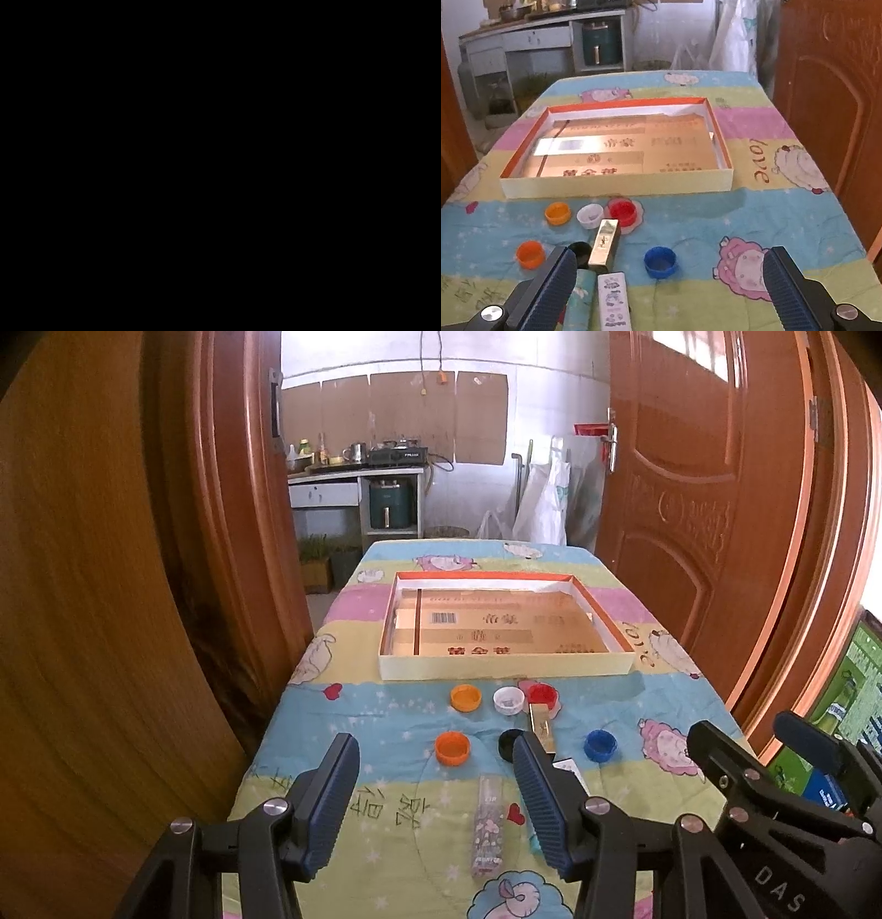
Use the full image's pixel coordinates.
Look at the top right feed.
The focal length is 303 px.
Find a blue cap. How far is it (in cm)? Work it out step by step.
Pixel: (660, 261)
Edge pixels: (644, 266), (676, 258)
Size in the image = √((676 − 644)² + (266 − 258)²) = 33 px
True size ≈ 3.1 cm
Depth = focal length × true size / size in the image = 303 × 3.1 / 33 = 28.5 cm
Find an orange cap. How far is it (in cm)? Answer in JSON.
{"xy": [558, 213], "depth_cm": 33.7}
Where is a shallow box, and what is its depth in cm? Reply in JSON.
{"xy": [619, 185], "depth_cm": 35.8}
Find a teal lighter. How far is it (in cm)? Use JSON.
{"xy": [576, 317], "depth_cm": 22.4}
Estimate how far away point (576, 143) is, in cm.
45.8
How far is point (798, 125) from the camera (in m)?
1.016
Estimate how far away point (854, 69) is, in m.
0.629
